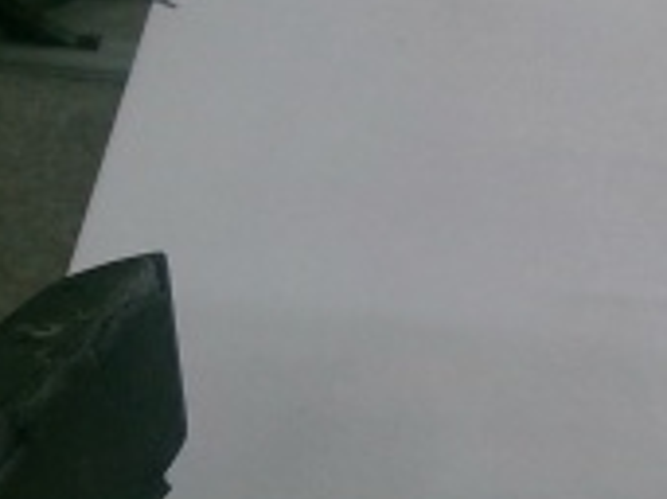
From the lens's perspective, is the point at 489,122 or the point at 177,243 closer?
the point at 177,243

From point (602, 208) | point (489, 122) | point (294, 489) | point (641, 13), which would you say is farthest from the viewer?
point (641, 13)

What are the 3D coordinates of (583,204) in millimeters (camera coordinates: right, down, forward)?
(73, -13, 241)

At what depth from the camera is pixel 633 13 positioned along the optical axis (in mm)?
320

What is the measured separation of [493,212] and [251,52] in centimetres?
9.6

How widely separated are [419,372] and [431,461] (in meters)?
0.024

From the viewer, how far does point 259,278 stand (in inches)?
8.32

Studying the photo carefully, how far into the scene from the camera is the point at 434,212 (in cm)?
23.3

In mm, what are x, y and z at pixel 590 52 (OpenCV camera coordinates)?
(93, -71, 297)

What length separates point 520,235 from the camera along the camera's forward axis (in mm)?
229

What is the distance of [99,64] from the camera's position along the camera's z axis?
137.8cm

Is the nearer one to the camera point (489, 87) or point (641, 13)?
point (489, 87)

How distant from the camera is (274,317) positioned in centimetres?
20.4

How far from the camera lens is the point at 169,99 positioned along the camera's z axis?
0.843 feet

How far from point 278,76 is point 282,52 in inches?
0.50

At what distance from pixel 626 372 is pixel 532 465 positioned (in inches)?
1.51

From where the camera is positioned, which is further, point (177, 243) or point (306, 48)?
point (306, 48)

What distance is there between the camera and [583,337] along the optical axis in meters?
0.206

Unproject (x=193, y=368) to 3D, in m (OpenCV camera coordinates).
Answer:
(-0.030, 0.026, 0.193)

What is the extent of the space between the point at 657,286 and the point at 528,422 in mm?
62

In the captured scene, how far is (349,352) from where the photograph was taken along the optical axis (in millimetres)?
198

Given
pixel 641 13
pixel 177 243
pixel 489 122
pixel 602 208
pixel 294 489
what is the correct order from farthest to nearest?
pixel 641 13, pixel 489 122, pixel 602 208, pixel 177 243, pixel 294 489

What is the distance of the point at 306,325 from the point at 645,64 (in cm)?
17.4
